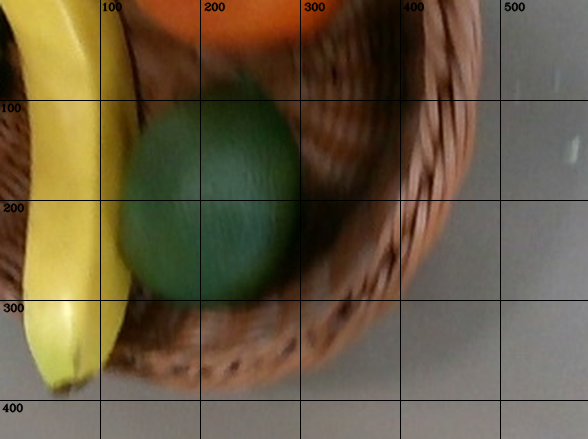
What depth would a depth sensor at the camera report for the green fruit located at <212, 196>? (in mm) approximately 256 mm
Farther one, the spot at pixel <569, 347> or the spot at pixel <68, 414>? the spot at pixel <68, 414>
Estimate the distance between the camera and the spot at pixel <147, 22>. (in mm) approximately 316 mm
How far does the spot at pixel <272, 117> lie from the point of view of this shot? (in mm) approximately 268 mm
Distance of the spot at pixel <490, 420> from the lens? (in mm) approximately 316 mm
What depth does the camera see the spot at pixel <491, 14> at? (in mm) approximately 278 mm
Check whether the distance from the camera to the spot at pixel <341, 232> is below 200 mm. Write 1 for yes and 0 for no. 0
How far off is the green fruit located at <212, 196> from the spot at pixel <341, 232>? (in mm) approximately 58 mm
